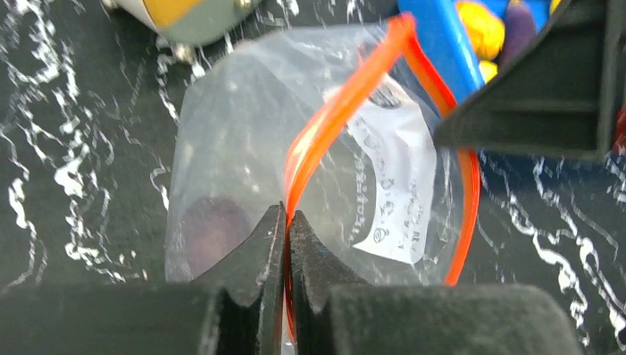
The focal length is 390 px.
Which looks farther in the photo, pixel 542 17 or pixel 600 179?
pixel 542 17

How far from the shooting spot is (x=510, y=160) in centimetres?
46.8

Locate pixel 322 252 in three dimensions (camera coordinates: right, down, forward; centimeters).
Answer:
(0.2, 1.9, 10.0)

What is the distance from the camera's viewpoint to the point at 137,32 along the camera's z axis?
463 mm

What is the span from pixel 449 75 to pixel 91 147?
38.4 centimetres

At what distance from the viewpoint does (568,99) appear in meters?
0.175

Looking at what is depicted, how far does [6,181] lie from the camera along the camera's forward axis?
0.381 metres

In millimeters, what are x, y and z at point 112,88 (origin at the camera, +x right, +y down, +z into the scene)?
(-233, -102, 432)

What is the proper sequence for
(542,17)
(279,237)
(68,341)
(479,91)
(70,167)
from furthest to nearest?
(542,17)
(70,167)
(479,91)
(279,237)
(68,341)

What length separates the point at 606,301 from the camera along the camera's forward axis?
1.388 ft

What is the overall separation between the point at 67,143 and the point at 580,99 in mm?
448

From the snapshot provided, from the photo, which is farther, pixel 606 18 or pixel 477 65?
pixel 477 65

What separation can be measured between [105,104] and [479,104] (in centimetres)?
39.5

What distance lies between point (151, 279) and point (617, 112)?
0.372 metres

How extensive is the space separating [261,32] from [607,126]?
40.7 cm

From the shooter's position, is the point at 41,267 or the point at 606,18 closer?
the point at 606,18

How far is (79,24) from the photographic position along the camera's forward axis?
1.495 feet

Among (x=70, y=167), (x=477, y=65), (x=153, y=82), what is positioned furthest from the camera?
(x=153, y=82)

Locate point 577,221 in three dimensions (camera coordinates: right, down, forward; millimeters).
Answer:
(300, 50, 452)

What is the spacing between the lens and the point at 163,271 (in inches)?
14.65

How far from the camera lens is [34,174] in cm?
38.7

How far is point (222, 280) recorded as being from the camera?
0.081 metres

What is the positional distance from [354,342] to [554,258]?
1.585 ft
